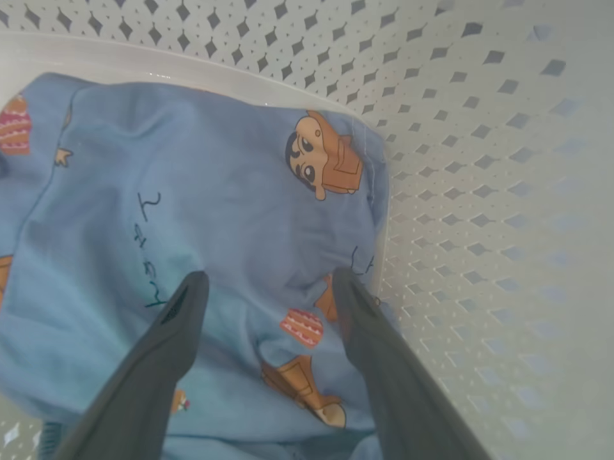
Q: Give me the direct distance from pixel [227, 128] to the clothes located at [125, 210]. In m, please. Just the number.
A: 0.049
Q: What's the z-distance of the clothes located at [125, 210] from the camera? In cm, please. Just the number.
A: 10.7
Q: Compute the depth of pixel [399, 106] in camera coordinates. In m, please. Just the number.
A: 0.144
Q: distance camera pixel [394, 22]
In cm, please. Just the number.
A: 10.5
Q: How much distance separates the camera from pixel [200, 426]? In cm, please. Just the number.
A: 11.8
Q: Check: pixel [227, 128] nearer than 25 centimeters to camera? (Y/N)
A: Y
